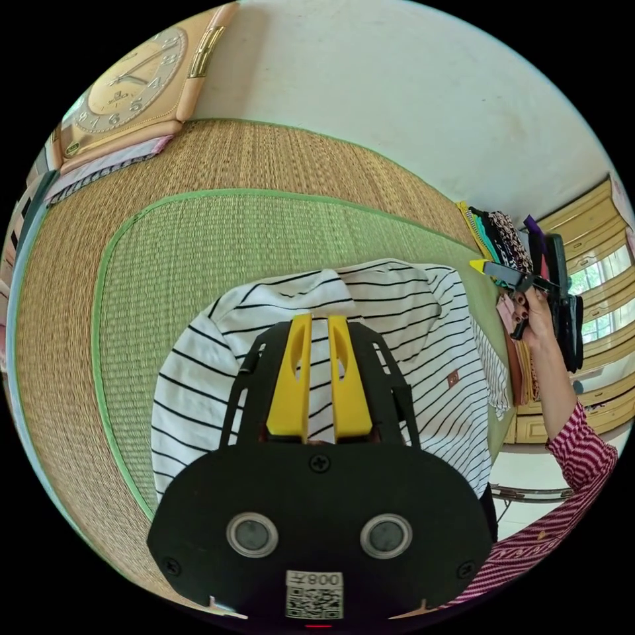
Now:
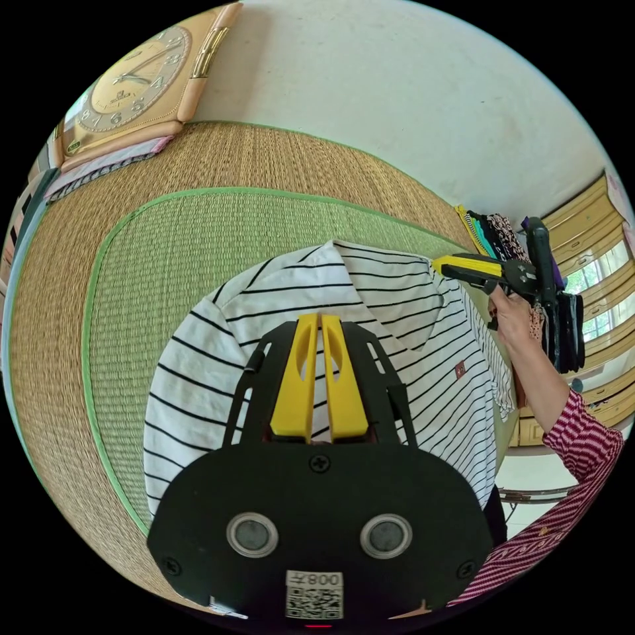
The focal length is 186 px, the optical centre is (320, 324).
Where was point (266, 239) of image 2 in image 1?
[266, 240]
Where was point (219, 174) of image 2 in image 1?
[219, 175]
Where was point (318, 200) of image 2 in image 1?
[317, 200]
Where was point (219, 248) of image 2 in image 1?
[221, 250]
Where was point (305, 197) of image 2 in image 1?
[304, 197]
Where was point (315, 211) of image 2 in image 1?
[314, 211]
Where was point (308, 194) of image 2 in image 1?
[307, 194]
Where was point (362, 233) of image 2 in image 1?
[360, 232]
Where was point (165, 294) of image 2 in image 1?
[170, 295]
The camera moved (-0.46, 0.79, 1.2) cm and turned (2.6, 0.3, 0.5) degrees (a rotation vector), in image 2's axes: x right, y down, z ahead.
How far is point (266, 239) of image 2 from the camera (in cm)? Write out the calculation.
Same point in image 1: (266, 240)
Lens distortion: too large to triangulate
Depth by eye ≈ 18.8 cm
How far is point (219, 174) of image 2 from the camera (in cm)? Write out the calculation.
Same point in image 1: (219, 175)
Lens distortion: too large to triangulate
Depth by eye ≈ 18.2 cm
